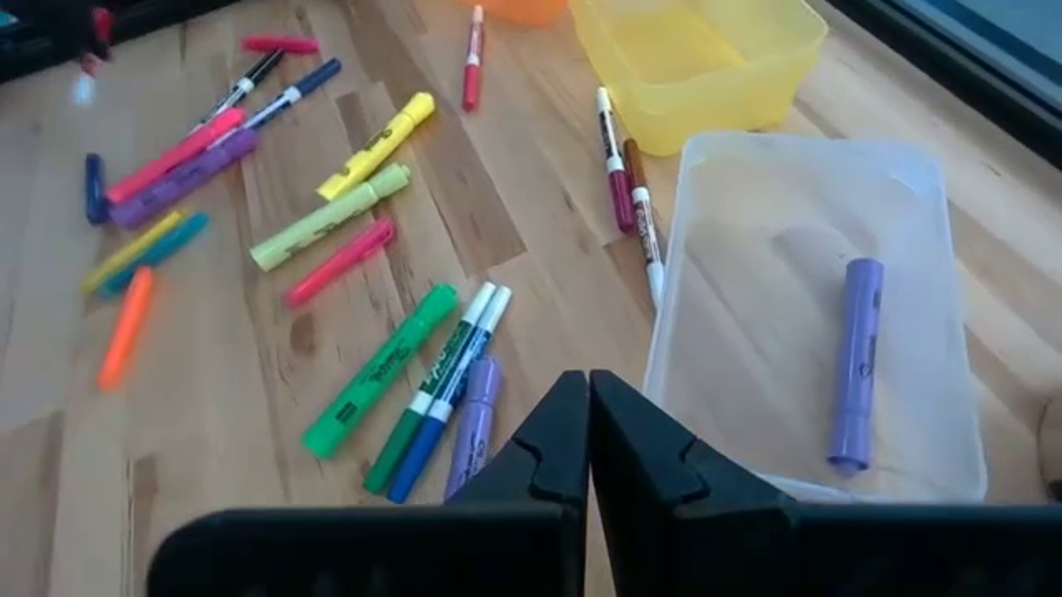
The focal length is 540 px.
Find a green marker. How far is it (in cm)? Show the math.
Pixel: (326, 433)
Opposite edges: (311, 452), (454, 288)
Size in the image = sqrt((454 - 311)^2 + (452 - 288)^2) = 218 px
True size: about 12.0 cm
Depth = focal length * true size / size in the image = 540 * 12.0 / 218 = 29.7 cm
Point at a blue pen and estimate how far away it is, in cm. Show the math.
Pixel: (178, 237)
Opposite edges: (102, 293), (208, 216)
Size in the image = sqrt((208 - 102)^2 + (293 - 216)^2) = 131 px
True size: about 8.9 cm
Depth = focal length * true size / size in the image = 540 * 8.9 / 131 = 36.7 cm
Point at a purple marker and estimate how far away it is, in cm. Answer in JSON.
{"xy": [865, 274], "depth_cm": 29.1}
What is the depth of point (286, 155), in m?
0.429
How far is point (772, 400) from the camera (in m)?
0.280
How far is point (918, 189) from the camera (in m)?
0.272
